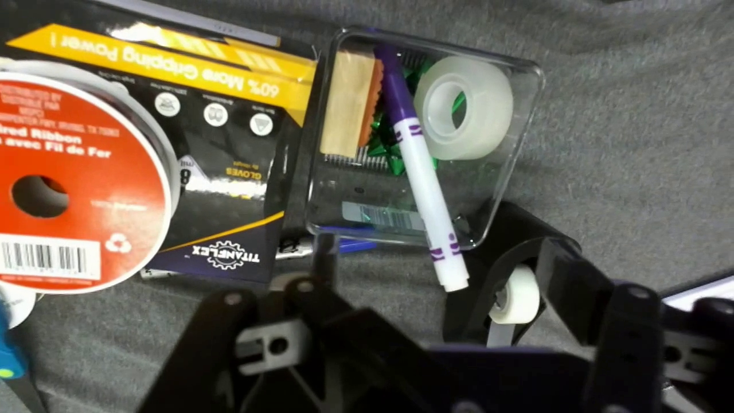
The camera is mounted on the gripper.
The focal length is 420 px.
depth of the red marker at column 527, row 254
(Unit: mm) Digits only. Not in the image.
Could you tell me how far apart pixel column 63, row 162 and pixel column 133, row 119 really are? (Unit: mm) Digits only. 32
Locate a marker and estimate the distance from the camera (mm). column 427, row 183, 221 millimetres
Is pixel column 227, row 200 further back in the scene than pixel column 715, row 309? Yes.
